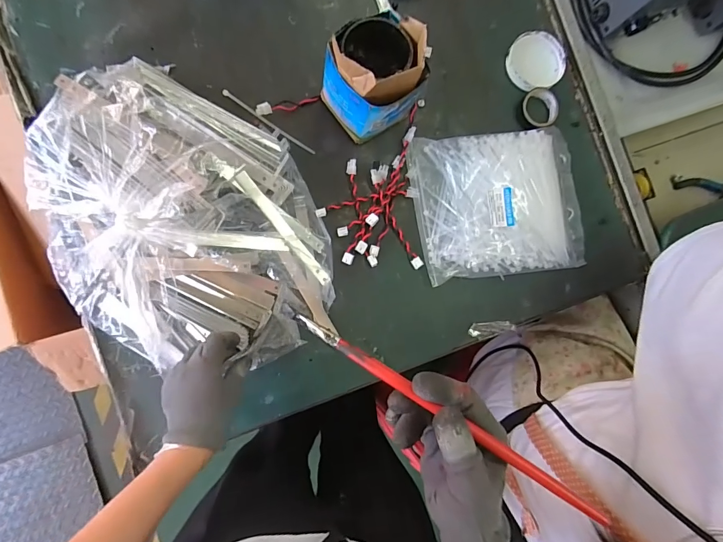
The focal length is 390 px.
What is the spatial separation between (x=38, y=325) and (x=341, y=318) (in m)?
0.815

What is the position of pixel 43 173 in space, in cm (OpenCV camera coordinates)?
(-34.6, -10.7, 42.4)

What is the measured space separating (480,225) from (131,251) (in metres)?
0.439

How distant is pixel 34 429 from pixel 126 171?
3.970 feet

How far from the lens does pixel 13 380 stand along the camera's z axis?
118.7 centimetres

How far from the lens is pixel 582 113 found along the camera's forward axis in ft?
2.001

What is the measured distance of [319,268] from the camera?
1.737ft

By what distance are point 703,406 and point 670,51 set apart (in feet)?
1.966

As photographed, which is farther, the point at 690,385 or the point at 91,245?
the point at 91,245

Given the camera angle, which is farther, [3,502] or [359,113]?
[3,502]

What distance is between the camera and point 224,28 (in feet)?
1.787

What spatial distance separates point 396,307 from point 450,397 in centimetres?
28.7

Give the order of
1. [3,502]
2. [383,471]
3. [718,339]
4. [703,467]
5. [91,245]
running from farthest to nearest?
1. [3,502]
2. [383,471]
3. [91,245]
4. [718,339]
5. [703,467]

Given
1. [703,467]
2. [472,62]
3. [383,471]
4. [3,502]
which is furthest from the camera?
[3,502]

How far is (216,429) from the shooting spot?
1.329 feet

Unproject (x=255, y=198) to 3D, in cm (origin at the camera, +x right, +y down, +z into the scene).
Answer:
(-13.3, -9.0, 48.8)

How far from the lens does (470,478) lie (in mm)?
258

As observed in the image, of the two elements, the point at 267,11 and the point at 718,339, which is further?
the point at 267,11

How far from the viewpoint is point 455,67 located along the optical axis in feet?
1.925

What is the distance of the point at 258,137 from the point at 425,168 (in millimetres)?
232

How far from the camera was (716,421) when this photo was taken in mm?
322

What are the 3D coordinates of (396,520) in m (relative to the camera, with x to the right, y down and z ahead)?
(0.044, 0.318, 0.496)

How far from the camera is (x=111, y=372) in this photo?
49.8 cm
